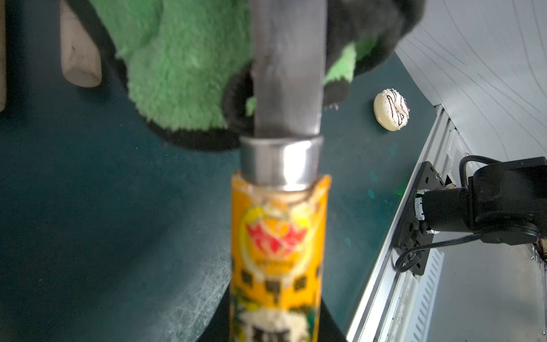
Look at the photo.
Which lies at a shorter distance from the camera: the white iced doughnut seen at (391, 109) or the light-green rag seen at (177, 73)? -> the light-green rag
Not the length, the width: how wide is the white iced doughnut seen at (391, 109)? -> 0.061 m
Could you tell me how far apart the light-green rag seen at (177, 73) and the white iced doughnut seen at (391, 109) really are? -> 0.355 m
